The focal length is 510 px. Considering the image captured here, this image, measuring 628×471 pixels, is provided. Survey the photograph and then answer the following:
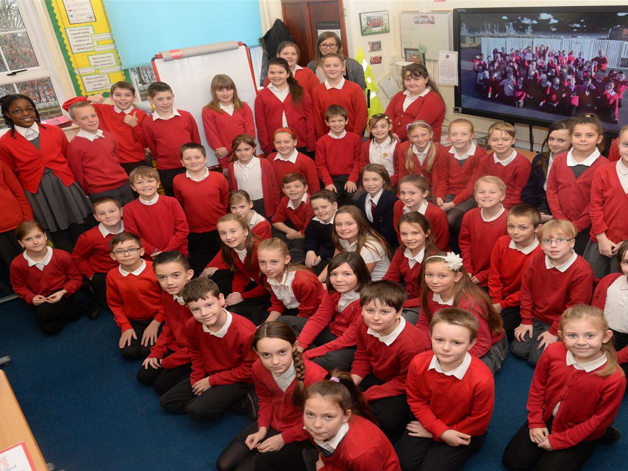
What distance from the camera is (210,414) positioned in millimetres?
2654

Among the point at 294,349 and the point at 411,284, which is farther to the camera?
the point at 411,284

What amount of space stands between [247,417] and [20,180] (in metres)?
2.48

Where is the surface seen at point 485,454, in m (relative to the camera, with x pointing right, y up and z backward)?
(0.77, -0.99, -2.25)

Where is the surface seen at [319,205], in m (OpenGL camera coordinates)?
(0.04, 0.20, -3.38)

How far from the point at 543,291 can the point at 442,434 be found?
1009 millimetres

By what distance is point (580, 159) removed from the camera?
2958 millimetres

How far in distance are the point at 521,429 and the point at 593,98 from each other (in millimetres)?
2582

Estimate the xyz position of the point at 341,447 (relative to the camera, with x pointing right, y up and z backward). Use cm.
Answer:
(10, -76, -184)

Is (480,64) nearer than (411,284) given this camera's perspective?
No

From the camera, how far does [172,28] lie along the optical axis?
5254 millimetres

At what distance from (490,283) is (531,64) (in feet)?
6.67

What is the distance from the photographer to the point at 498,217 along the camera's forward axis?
9.83ft

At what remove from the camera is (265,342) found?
2136mm

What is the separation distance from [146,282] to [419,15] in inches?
141

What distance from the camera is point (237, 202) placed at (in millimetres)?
3499

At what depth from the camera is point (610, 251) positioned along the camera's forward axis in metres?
2.72

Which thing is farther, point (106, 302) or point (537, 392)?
point (106, 302)

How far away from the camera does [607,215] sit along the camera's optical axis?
2.75 m

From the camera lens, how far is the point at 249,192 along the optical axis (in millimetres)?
3980

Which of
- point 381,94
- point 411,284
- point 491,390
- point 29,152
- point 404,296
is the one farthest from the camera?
point 381,94

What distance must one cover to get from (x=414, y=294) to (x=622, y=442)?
4.11 feet

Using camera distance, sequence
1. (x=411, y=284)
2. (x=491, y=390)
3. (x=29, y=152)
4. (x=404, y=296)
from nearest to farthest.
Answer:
(x=491, y=390)
(x=404, y=296)
(x=411, y=284)
(x=29, y=152)
